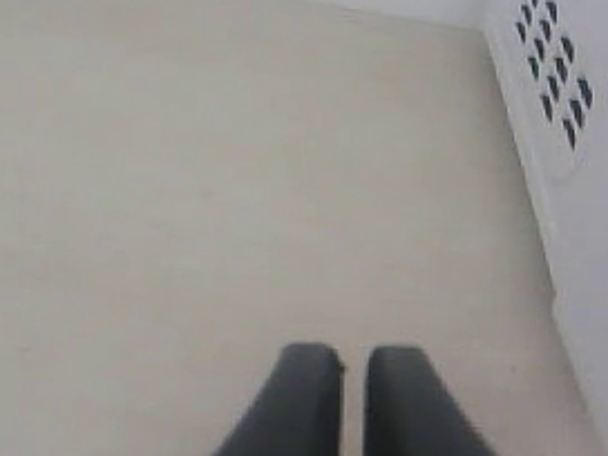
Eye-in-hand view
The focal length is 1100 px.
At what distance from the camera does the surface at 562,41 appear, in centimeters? Roughly 48.0 cm
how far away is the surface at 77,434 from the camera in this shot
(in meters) Roughly 0.362 m
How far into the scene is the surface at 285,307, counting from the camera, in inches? Roughly 16.9 in
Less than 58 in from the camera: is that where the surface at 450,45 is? Yes
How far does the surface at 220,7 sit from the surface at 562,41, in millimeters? Roughly 230 mm
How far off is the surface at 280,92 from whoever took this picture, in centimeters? Roughly 56.8 cm
